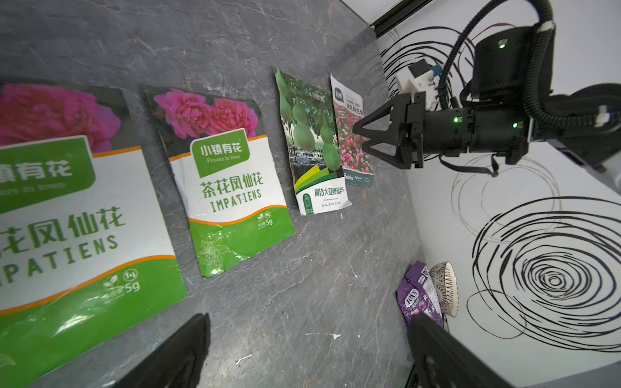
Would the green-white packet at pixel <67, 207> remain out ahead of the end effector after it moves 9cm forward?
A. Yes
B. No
B.
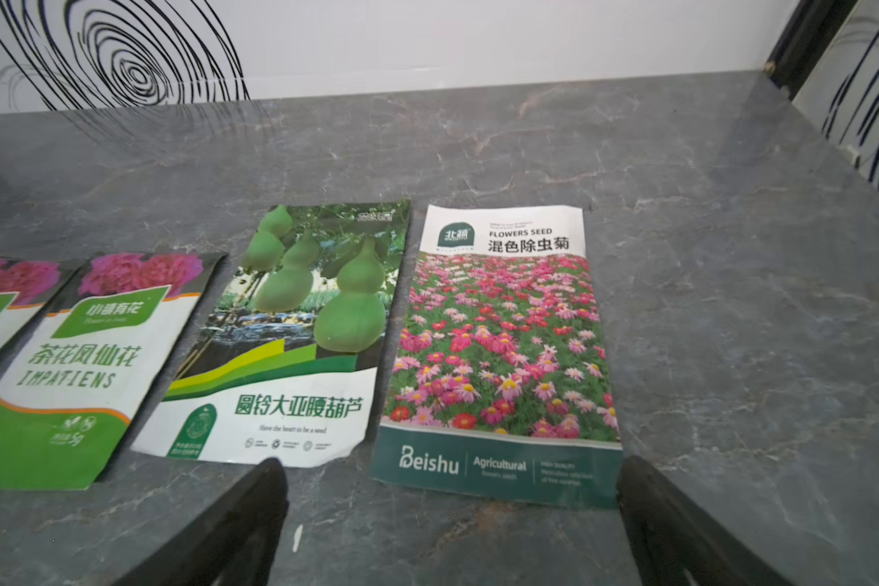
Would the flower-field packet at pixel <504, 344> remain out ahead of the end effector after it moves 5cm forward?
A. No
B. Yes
B.
